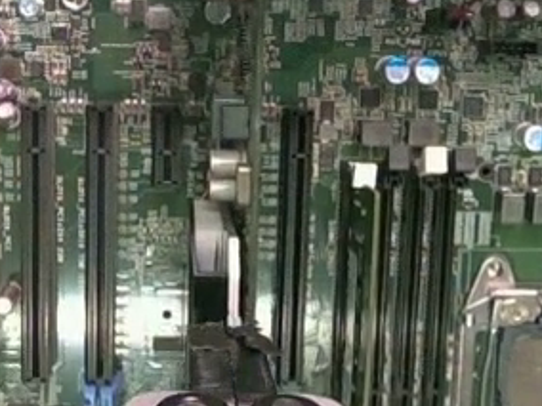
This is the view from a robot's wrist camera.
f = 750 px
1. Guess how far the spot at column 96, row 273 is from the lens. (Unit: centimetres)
24.3 cm.
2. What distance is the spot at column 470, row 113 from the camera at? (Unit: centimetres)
About 24.7 cm.
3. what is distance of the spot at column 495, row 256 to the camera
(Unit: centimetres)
Estimated at 25.8 cm.
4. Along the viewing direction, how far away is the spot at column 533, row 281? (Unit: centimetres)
It's 26.1 cm away.
